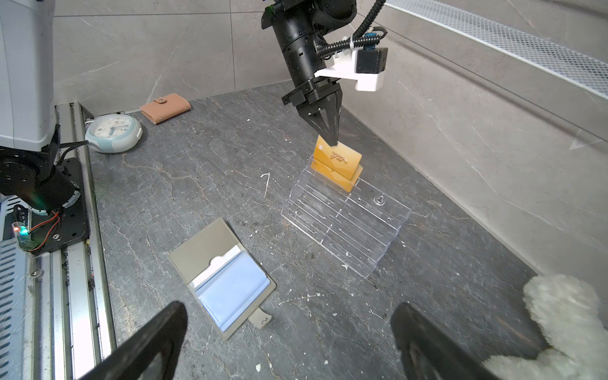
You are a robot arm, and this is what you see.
> Compute the distance from the fingertips to the grey card holder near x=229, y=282. I need it in mm.
286
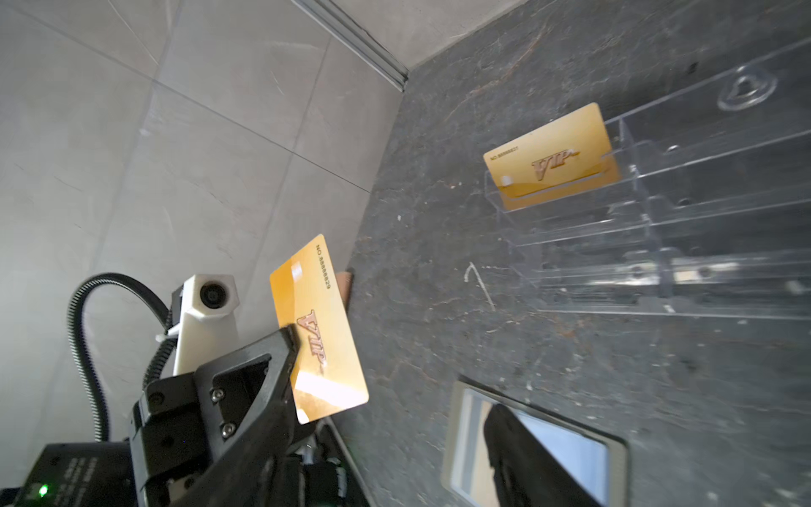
> Compute the distance from the fingertips to the gold credit card near x=327, y=381. I need it in mm.
63
